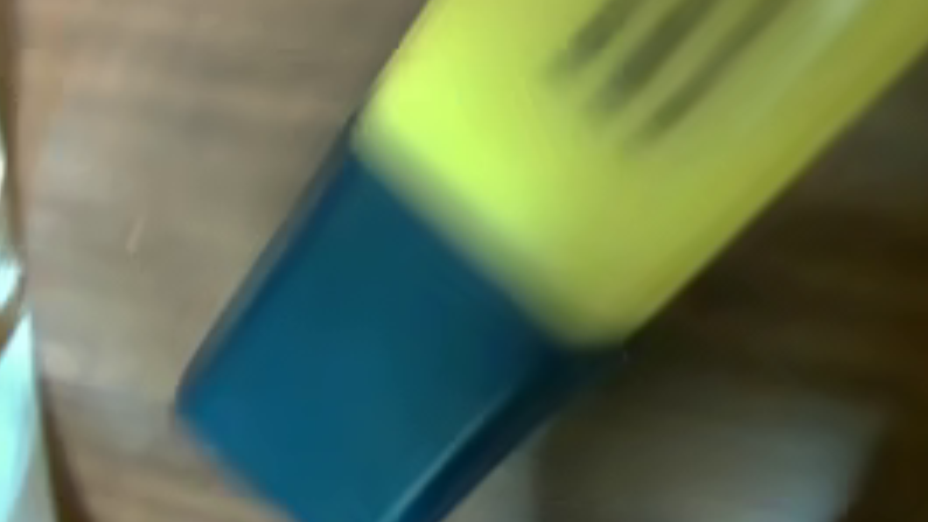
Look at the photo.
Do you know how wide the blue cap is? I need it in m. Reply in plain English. The real width of the blue cap is roughly 0.023 meters.
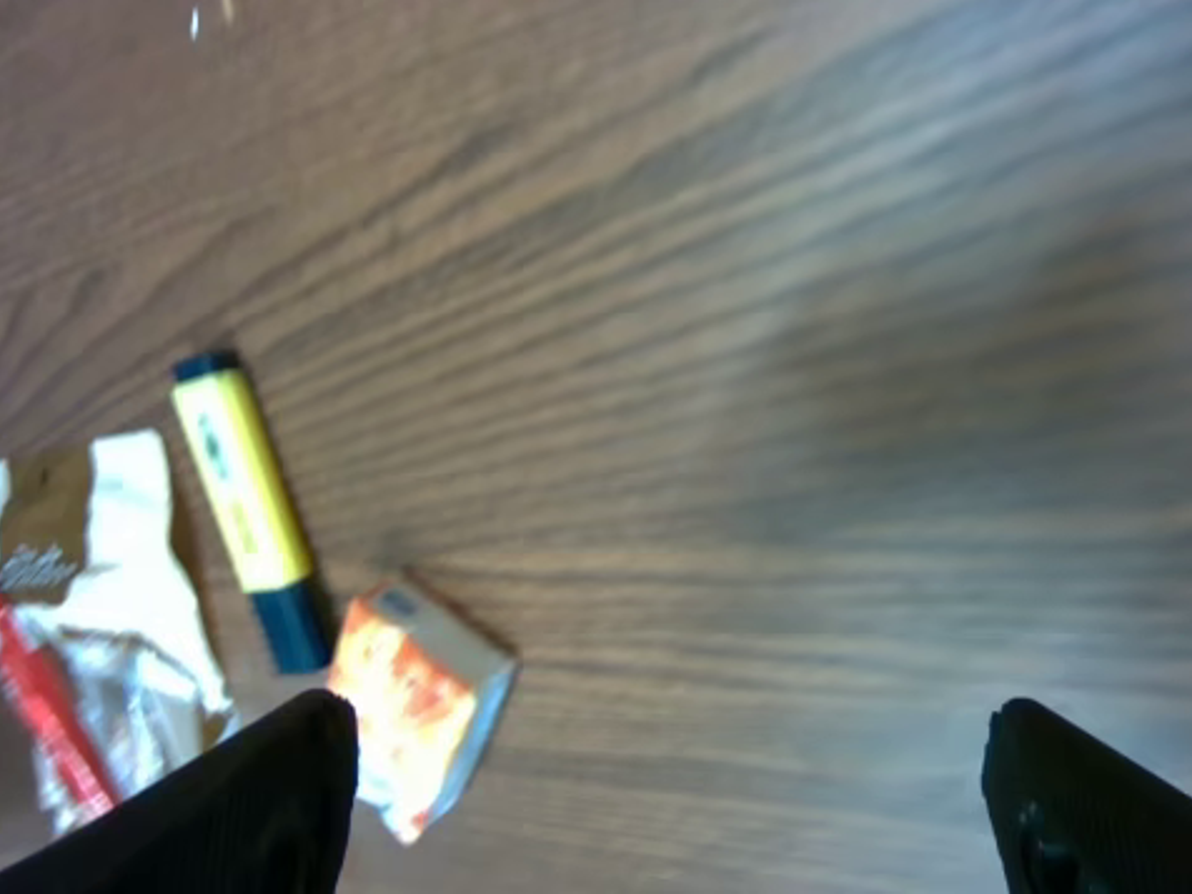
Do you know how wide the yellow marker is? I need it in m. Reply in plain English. The real width of the yellow marker is roughly 0.023 meters.
